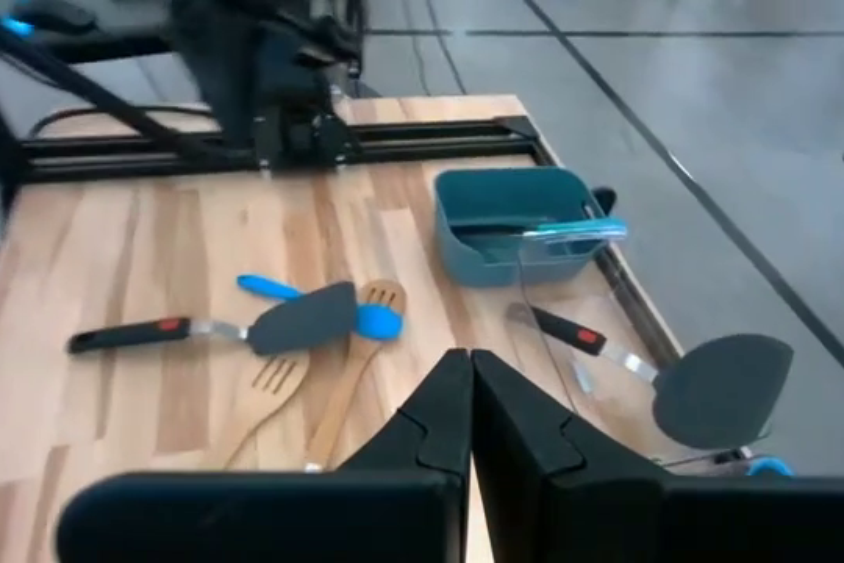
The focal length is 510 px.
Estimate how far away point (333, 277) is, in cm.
61.8
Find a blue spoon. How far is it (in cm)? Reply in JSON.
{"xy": [379, 321], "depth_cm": 56.7}
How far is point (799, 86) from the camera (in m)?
3.124
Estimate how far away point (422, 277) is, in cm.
63.5
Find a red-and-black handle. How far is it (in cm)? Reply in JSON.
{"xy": [169, 329], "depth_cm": 51.4}
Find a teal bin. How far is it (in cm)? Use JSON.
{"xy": [493, 196], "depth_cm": 67.3}
